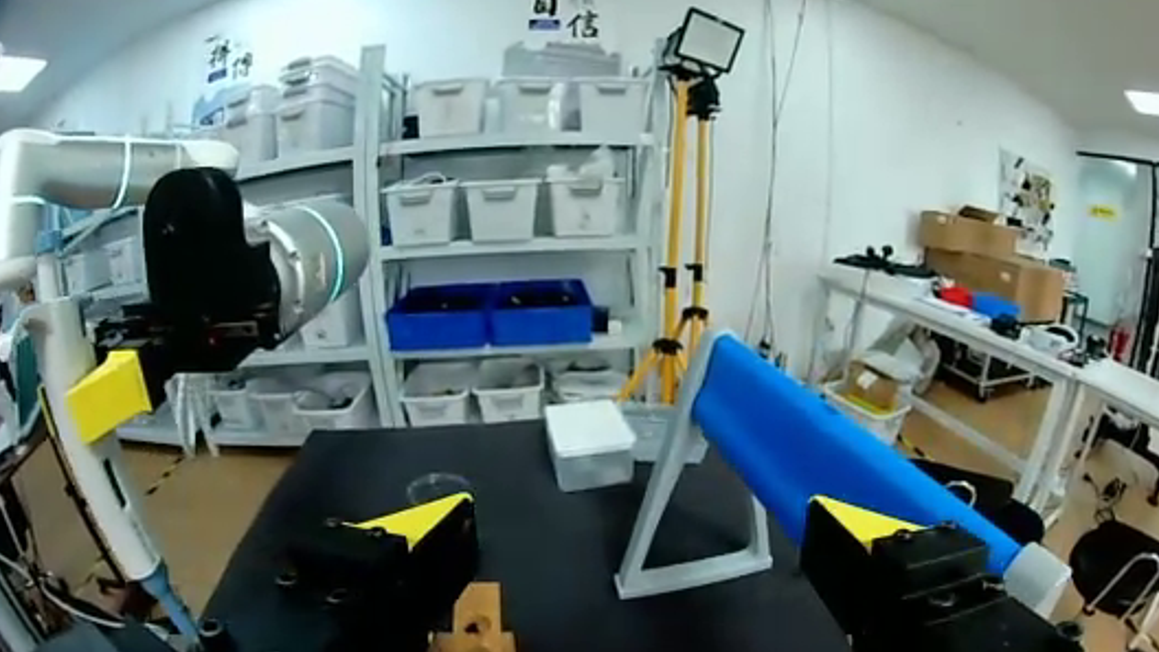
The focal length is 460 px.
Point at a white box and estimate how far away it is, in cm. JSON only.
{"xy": [587, 435], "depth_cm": 59.2}
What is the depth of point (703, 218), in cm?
202.8
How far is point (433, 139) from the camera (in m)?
1.517
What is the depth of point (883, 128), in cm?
258.3
